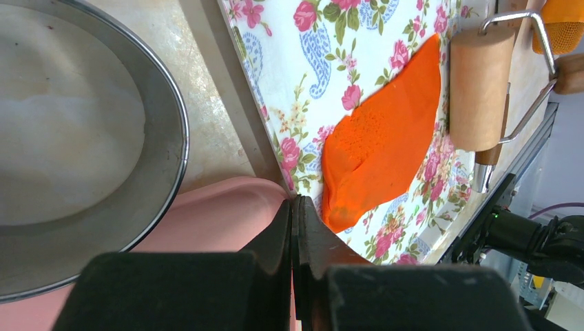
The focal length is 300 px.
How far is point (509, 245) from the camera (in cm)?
42.0
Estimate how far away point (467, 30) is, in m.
0.231
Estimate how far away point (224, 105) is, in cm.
12.7
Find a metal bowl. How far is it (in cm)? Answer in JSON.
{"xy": [47, 249], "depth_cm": 9.2}
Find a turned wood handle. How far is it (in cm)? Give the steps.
Position in the image: (570, 62)
Endpoints: (568, 55), (568, 94)
Size in pixels = 94 - 55 = 39 px
True size ~ 2.9 cm
Distance from the camera = focal length * true size / size in pixels = 300 * 2.9 / 39 = 22.3 cm
